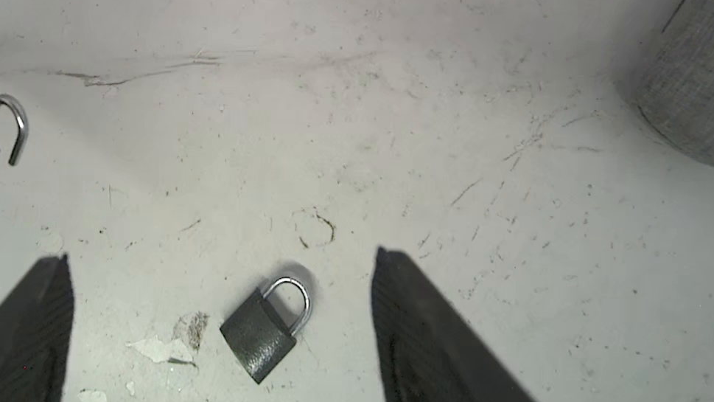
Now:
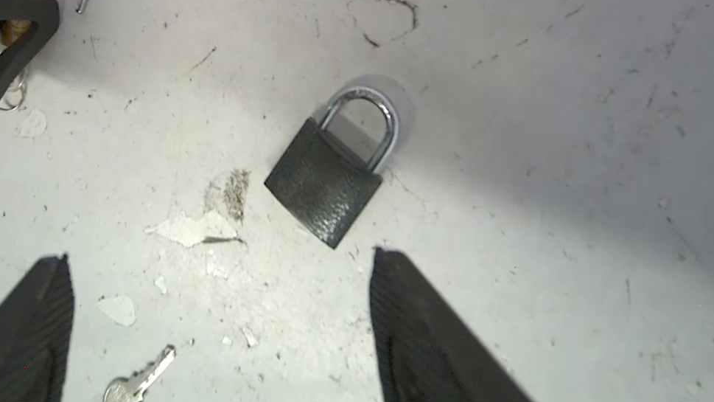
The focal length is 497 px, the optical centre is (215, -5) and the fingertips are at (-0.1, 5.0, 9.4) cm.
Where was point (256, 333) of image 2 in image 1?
out of view
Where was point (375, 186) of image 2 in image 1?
[291, 345]
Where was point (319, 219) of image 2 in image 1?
[251, 361]
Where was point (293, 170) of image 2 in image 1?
[240, 324]
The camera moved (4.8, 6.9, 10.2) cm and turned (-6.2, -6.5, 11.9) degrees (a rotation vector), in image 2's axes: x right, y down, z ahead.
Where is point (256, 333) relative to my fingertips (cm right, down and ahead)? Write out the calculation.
Match in image 1: out of view, so can't triangulate
Depth ≈ 18.6 cm
Right of the camera ≈ 1.5 cm
Down from the camera ≈ 11.9 cm
From the fingertips = (right, down, depth) - fingertips = (1.5, 11.9, 18.6) - (-0.1, 5.0, 9.4) = (1.6, 6.9, 9.2) cm
Between the fingers? no
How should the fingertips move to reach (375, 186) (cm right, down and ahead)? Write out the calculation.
Match in image 1: (291, 345)
Lens distortion: small, but non-square pixels can throw off triangulation
Depth ≈ 16.7 cm
Right of the camera ≈ 5.4 cm
Down from the camera ≈ 6.0 cm
From the fingertips = (right, down, depth) - fingertips = (5.4, 6.0, 16.7) - (-0.1, 5.0, 9.4) = (5.5, 1.0, 7.3) cm
Between the fingers? no
